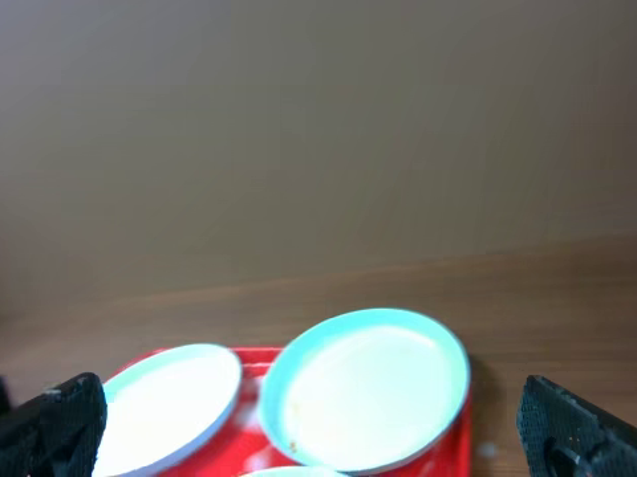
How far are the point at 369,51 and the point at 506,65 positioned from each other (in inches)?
6.52

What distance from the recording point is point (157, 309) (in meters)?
0.717

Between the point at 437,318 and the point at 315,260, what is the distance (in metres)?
0.246

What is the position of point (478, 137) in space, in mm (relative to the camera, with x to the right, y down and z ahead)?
(205, -130, 552)

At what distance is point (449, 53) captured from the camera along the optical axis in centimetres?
52.5

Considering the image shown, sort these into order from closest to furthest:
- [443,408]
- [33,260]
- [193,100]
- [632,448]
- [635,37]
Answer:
[632,448]
[443,408]
[635,37]
[193,100]
[33,260]

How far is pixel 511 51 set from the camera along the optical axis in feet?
1.668

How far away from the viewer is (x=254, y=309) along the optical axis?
0.628 m

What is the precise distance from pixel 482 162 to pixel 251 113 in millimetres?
323

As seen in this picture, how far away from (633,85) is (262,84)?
1.481ft

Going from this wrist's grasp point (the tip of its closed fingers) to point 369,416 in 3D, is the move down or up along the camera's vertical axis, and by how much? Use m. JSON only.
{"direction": "down", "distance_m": 0.117}

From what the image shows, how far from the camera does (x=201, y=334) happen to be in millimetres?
594

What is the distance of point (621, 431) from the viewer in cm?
6.8

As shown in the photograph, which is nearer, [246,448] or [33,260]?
[246,448]

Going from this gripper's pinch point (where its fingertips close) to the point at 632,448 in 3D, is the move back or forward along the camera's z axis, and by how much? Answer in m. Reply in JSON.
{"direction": "back", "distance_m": 0.031}

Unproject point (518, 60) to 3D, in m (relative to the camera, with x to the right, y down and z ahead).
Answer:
(0.237, -0.212, 0.511)

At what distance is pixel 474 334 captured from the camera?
0.441m

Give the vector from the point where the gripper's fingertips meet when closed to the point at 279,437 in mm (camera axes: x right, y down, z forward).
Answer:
(-31, 133, 264)

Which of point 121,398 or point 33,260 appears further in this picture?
point 33,260

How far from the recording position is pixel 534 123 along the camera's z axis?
53.1 centimetres

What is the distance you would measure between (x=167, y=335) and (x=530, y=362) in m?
0.468

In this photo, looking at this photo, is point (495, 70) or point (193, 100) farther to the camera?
point (193, 100)

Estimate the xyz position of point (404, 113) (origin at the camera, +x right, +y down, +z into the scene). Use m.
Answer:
(0.112, -0.164, 0.564)

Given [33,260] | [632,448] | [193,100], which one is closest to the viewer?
[632,448]

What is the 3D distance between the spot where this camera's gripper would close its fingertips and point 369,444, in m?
0.279

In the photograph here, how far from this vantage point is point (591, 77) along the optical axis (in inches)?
19.65

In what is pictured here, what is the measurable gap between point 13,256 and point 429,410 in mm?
859
